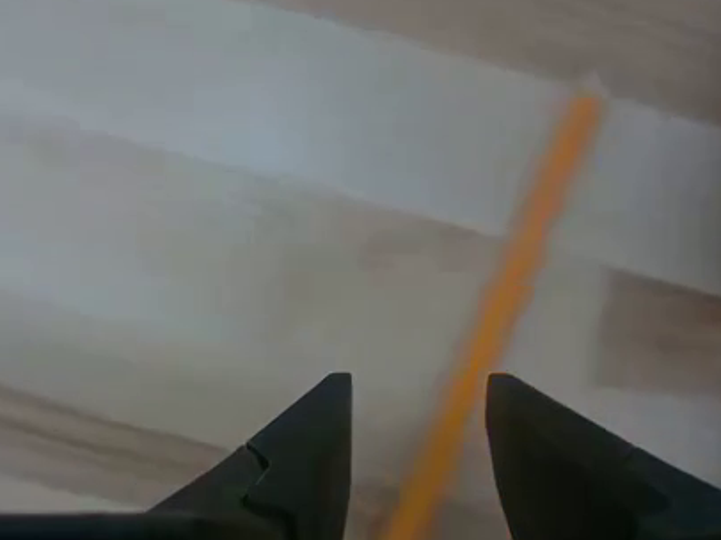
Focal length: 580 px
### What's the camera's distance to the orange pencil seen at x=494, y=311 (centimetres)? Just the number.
14.7

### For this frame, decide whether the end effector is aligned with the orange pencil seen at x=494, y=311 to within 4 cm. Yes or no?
yes

